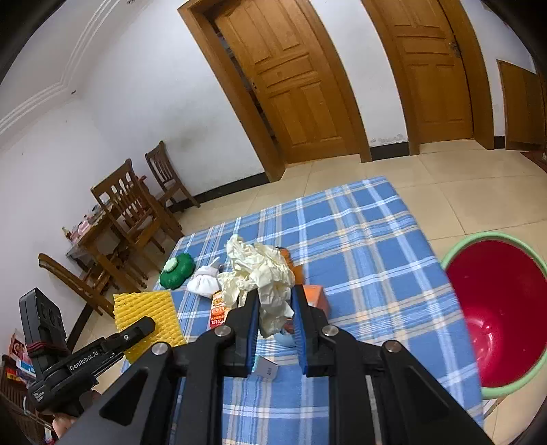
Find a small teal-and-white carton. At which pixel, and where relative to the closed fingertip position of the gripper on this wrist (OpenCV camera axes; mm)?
(265,368), offset (-10, 99, 59)

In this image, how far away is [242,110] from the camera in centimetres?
155.1

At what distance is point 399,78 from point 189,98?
1.81 meters

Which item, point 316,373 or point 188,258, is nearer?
point 316,373

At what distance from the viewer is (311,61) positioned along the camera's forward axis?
1271mm

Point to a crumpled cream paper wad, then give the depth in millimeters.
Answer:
[260, 274], 105 millimeters

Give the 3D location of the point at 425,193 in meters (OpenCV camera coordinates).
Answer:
(0.942, -0.275, 1.045)

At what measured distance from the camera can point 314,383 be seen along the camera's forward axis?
0.18 meters

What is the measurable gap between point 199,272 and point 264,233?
0.15m

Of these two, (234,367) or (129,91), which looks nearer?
(234,367)

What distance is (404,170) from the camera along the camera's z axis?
1.30 m

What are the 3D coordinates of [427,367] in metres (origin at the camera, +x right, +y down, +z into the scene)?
(0.150, 0.127, 0.134)

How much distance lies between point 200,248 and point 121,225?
1.17m

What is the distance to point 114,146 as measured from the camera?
6.766 ft

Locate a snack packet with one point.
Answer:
(219, 310)

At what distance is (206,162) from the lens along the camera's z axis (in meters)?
2.03

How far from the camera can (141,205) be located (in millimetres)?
1427

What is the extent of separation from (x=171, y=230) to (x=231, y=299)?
1.76m

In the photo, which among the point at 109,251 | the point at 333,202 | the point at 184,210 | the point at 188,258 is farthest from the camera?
the point at 184,210

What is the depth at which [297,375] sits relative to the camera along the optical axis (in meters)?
0.19
